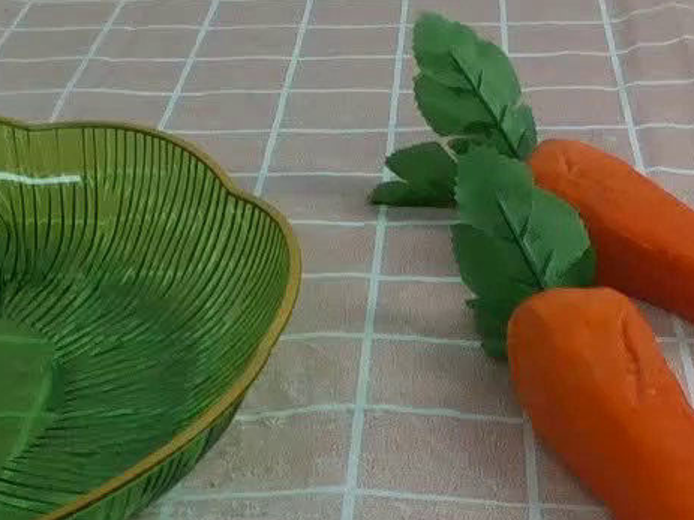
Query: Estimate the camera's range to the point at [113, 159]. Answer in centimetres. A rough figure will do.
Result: About 47 centimetres.
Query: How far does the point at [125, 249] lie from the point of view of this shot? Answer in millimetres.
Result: Maybe 461 millimetres.
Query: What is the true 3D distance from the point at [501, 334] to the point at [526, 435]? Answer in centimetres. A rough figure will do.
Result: Roughly 4 centimetres.
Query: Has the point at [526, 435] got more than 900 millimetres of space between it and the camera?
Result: no
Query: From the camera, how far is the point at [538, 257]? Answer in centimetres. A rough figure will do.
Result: I'd estimate 40 centimetres.
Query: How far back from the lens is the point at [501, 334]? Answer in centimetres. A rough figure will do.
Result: Somewhere near 41 centimetres.
